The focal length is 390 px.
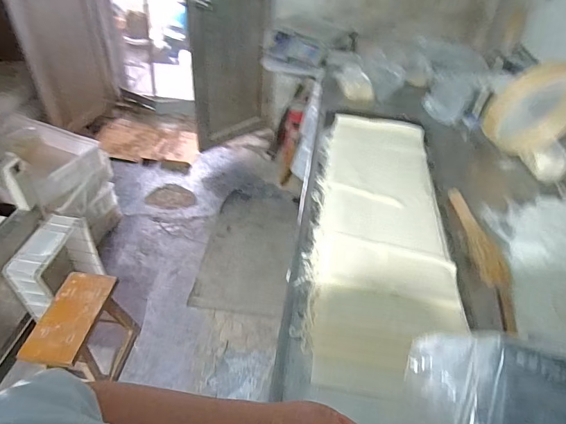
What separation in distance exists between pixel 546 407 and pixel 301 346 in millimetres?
426

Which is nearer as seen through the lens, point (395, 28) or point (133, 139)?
point (395, 28)

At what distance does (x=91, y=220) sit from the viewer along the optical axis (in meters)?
1.65

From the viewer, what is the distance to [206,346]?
1446 mm

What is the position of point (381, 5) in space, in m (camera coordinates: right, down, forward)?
(0.457, -0.955, 1.796)

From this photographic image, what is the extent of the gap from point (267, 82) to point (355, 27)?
1.863 ft

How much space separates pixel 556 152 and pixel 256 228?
1.20 metres

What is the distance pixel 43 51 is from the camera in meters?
1.86

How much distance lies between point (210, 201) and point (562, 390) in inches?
71.44

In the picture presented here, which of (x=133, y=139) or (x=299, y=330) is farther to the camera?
(x=133, y=139)

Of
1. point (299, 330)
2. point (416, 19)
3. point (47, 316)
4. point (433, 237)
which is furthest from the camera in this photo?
point (416, 19)

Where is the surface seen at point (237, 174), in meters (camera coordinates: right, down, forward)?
(-0.257, -0.214, 2.197)

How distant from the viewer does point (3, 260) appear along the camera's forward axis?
1.24 meters

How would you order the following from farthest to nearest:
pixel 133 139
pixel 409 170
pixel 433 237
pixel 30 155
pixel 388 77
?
pixel 133 139 > pixel 30 155 > pixel 388 77 > pixel 409 170 > pixel 433 237

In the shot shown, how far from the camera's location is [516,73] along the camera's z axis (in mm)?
1262

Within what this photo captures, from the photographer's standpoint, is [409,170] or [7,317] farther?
[7,317]

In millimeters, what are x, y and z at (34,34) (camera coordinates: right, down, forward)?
(-1144, -815, 1786)

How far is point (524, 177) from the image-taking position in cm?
114.2

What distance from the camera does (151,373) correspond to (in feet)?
4.48

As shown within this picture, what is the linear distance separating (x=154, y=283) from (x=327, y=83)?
108.9 cm

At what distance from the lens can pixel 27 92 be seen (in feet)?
6.03

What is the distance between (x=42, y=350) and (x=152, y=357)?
15.01 inches

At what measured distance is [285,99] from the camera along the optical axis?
2146mm
